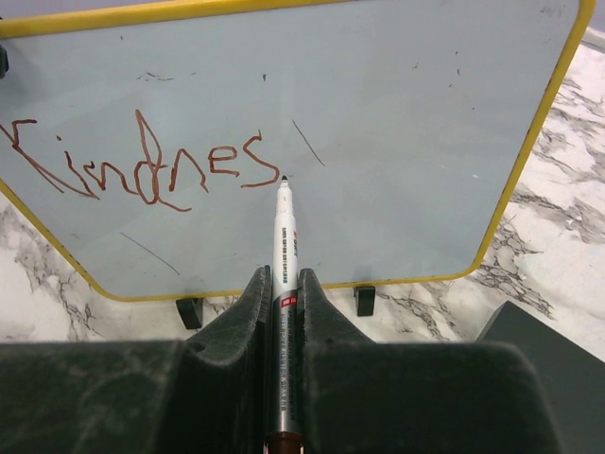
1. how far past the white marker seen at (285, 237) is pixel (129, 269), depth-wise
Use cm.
11.7
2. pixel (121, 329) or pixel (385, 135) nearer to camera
pixel (385, 135)
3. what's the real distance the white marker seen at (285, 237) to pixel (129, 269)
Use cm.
17.1
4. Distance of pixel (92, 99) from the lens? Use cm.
17.0
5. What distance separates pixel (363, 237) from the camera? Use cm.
24.8
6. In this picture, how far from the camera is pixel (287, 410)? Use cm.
8.9
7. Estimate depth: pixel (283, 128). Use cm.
18.3
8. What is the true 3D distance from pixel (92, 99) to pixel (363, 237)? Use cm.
17.1
